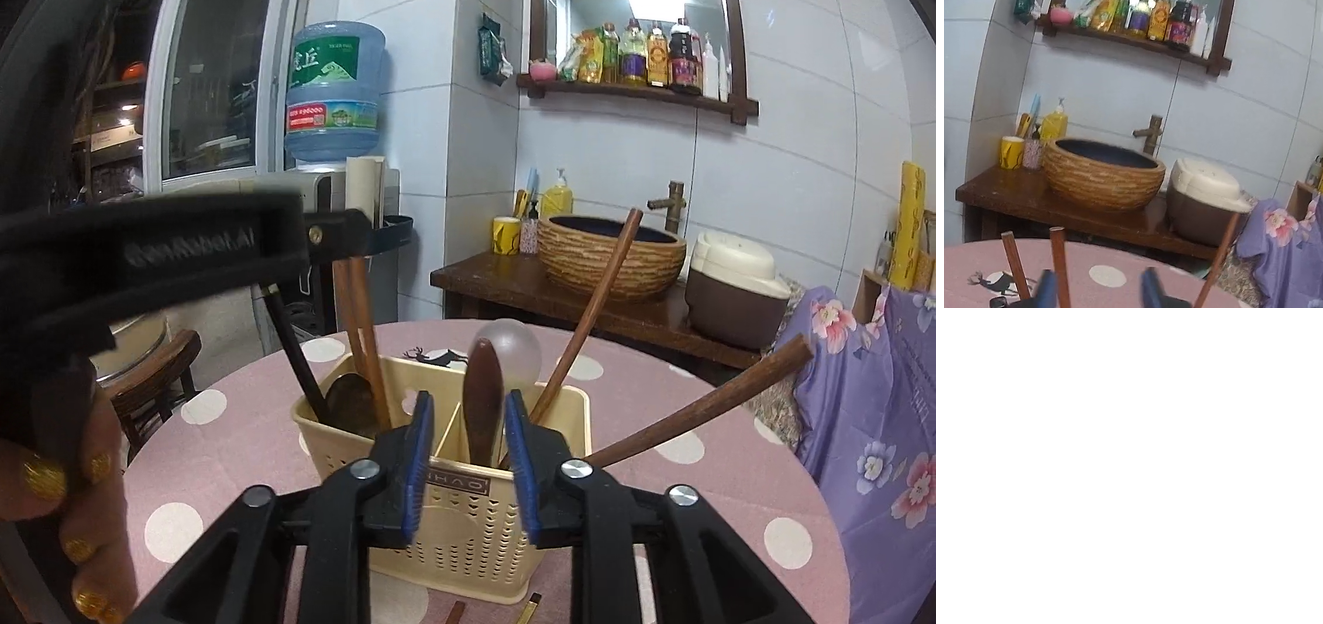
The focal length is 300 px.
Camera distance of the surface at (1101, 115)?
1155 millimetres or so.

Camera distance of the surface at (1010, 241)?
147 millimetres or so.

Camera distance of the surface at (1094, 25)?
1014 millimetres or so.

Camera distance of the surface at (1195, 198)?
731 millimetres or so.

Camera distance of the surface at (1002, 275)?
426 millimetres or so.

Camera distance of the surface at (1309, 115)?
1201 millimetres or so.

